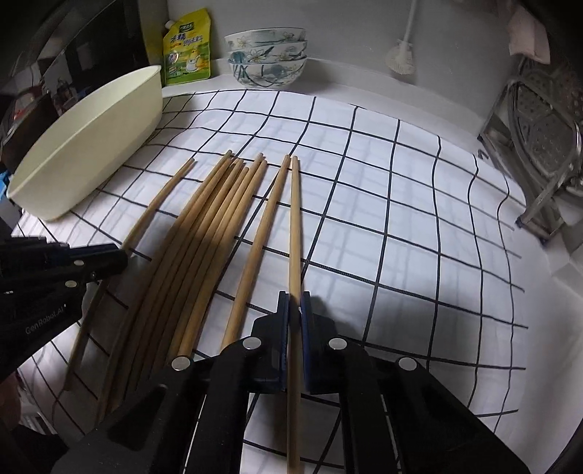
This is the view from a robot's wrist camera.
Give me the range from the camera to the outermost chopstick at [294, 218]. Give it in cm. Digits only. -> 16
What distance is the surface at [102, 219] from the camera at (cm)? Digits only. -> 16
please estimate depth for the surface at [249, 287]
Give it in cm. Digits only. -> 13
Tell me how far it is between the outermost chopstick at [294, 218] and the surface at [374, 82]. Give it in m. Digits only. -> 0.33
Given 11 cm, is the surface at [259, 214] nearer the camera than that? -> No.
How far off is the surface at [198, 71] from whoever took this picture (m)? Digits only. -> 0.32
